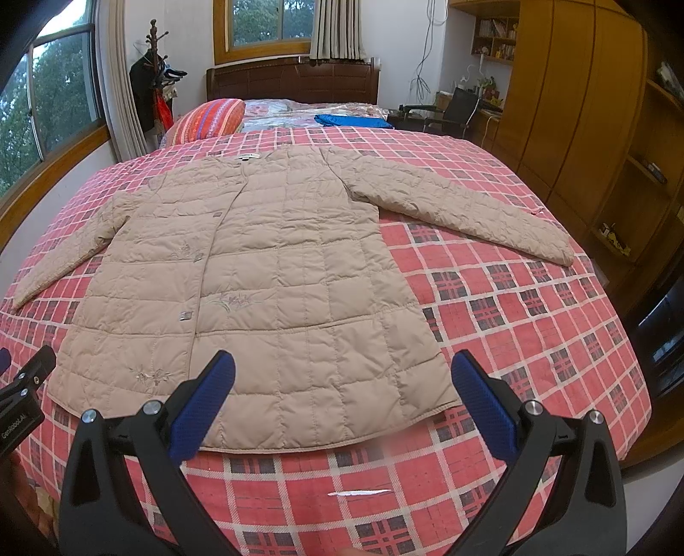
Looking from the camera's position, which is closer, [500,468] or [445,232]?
[500,468]

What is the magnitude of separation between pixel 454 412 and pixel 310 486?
0.138m

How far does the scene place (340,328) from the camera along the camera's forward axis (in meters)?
0.244

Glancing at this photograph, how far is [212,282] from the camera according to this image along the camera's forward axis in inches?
10.70

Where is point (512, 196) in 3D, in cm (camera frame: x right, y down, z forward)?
(36.6, -17.9, 45.0)

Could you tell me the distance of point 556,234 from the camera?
1.179 ft

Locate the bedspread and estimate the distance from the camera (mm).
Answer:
[535,325], 252 mm

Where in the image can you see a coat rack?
(154, 81)

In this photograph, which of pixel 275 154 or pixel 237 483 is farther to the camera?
pixel 275 154

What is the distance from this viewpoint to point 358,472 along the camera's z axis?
163 mm

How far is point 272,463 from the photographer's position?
163 mm

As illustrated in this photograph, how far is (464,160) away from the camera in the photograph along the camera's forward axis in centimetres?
55.2

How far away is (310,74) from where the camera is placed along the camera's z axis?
1820 mm

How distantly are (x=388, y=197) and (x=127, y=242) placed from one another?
0.424 metres

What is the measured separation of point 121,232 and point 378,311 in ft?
1.416

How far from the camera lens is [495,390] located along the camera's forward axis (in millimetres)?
72

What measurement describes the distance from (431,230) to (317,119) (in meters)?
1.475

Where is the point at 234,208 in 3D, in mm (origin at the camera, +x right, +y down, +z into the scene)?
(-165, -110, 365)

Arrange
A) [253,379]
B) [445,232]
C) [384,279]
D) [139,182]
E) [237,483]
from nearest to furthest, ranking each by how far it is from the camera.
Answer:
[237,483], [253,379], [384,279], [445,232], [139,182]
